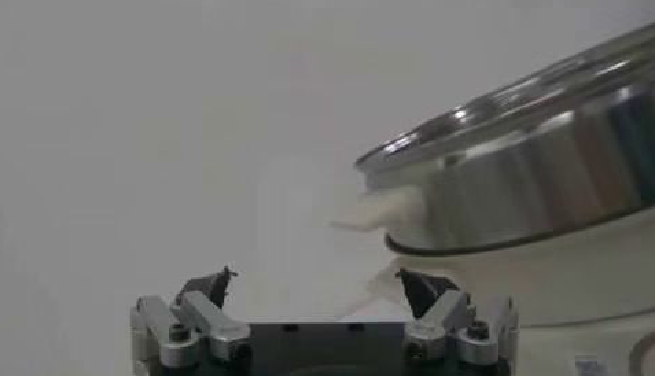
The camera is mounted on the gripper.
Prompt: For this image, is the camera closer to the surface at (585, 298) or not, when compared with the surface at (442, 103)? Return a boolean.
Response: True

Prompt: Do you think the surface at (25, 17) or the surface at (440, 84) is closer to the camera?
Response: The surface at (25, 17).

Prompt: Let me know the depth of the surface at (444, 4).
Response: 26.9 in.

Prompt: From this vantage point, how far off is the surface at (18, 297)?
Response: 22.0 in.

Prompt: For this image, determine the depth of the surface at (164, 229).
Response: 23.7 in.

